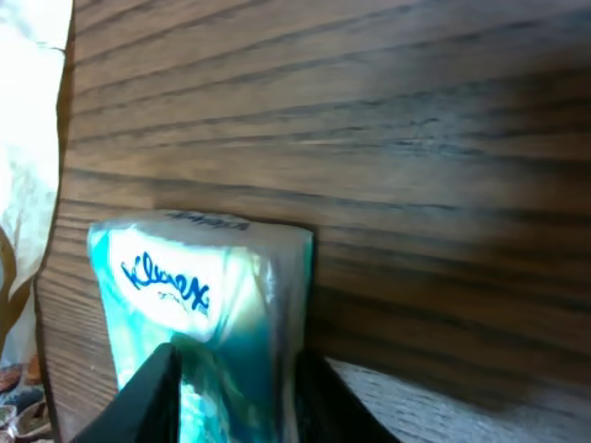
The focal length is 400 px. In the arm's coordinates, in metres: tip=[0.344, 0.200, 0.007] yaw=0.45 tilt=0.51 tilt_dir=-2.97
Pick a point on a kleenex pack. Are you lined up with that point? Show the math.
Kleenex pack: at (192, 289)
Where the gripper would land: (248, 365)
Offset right in the picture ≈ -0.010 m
Offset up in the picture ≈ 0.020 m
Picture right, in the arm's axes = (cos(yaw), sin(yaw)) = (cos(0.45), sin(0.45)) = (0.900, 0.435)
Picture up, in the arm's axes = (-sin(yaw), cos(yaw)) = (-0.435, 0.900)
Move = offset right × picture right + offset up × picture up = -0.010 × (0.900, 0.435) + 0.020 × (-0.435, 0.900) = (-0.018, 0.014) m
New position = tip + move = (0.344, 0.200) + (-0.018, 0.014) = (0.326, 0.214) m
Length of the move = √((-0.018)² + 0.014²) = 0.023 m
Lined up (within 0.02 m)? 0.023 ≥ 0.02, so no
